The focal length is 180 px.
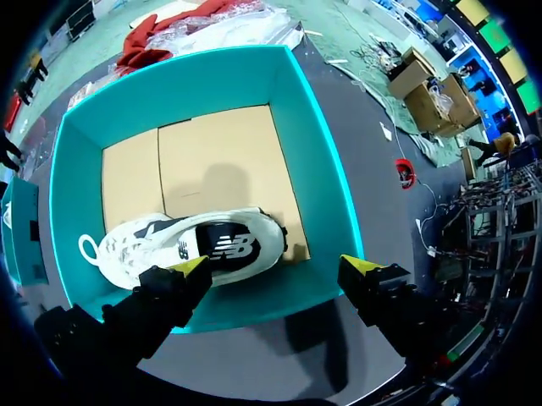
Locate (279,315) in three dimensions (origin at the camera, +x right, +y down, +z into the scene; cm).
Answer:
(0.6, 10.2, 12.8)

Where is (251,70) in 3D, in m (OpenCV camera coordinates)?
(-0.031, -0.178, 0.210)

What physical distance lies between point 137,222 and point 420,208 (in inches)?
77.49

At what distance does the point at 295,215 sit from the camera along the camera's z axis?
0.281 metres

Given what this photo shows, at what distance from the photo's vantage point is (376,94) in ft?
4.749

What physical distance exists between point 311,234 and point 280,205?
0.065m

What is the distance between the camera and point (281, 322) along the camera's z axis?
0.253 m

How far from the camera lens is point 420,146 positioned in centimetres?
144.3

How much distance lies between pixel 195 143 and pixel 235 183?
98 millimetres

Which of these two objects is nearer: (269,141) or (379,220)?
(269,141)

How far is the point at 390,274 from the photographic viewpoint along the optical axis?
66 millimetres

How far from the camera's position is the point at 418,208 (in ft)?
4.278

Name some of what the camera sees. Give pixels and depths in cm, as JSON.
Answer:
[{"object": "white shoe", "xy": [195, 245], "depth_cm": 15.8}]

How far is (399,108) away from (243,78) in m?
2.087

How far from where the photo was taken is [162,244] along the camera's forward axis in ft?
0.515

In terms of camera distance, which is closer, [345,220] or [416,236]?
[345,220]

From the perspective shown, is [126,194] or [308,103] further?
[126,194]

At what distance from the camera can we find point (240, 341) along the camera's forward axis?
234mm
